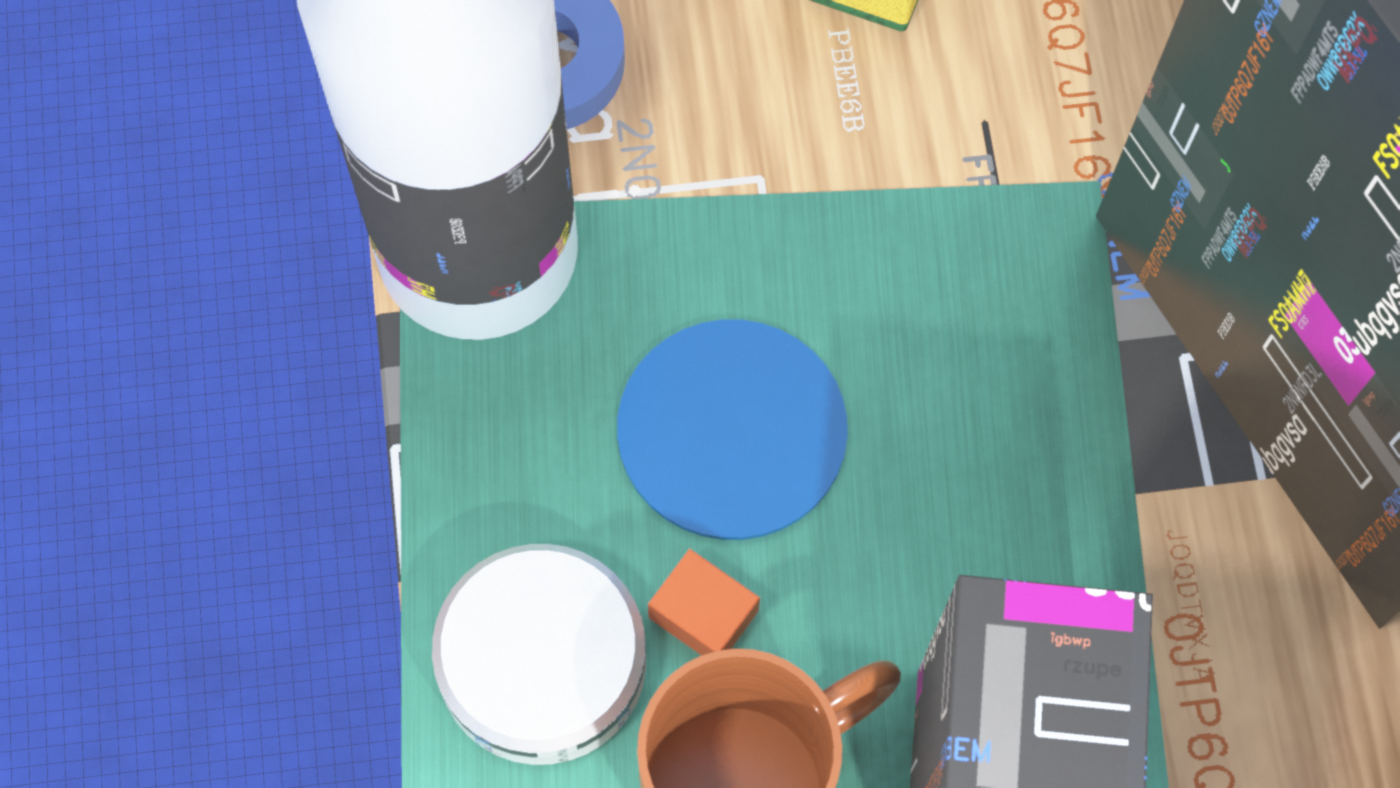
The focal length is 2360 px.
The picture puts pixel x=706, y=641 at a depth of 94.9 cm.
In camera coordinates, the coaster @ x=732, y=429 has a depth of 100.0 cm.
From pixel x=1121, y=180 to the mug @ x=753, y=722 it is 27.4 cm.
